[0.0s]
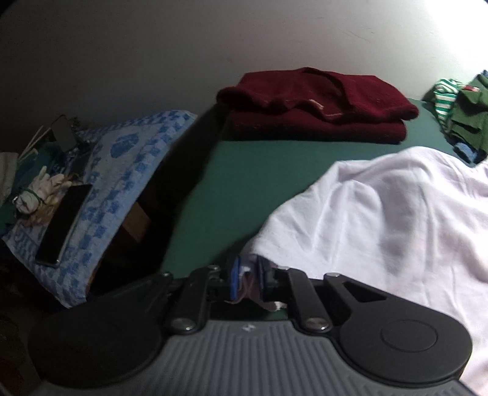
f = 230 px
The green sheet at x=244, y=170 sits 29.7 cm from the camera.
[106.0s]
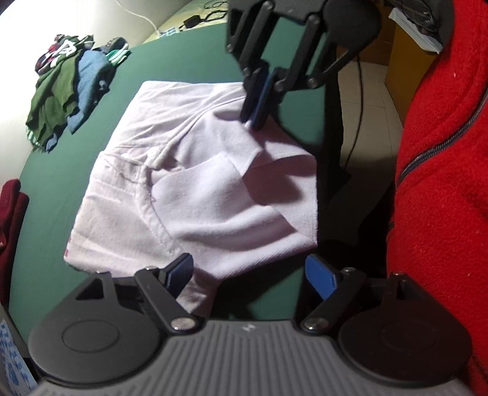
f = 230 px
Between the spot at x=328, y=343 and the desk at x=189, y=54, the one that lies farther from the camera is the desk at x=189, y=54.
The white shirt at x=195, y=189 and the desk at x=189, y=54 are 32.3 cm apart.
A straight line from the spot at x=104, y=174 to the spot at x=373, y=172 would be 112.4 cm long.
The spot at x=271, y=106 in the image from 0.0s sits 31.1 cm from the camera.
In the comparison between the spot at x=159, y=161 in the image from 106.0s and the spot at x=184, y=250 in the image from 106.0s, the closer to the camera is the spot at x=184, y=250 in the image from 106.0s.
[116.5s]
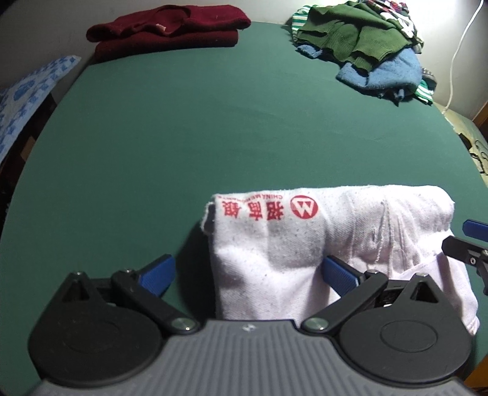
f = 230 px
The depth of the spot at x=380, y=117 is 29.6 cm.
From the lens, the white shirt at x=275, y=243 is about 13.1 cm away.
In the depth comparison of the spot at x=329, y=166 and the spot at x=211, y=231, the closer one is the spot at x=211, y=231.
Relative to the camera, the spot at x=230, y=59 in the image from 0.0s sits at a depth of 44.1 cm.
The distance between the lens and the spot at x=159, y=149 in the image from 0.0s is 39.9 cm.
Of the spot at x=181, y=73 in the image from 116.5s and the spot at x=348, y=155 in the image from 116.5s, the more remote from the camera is the spot at x=181, y=73 in the image from 116.5s.
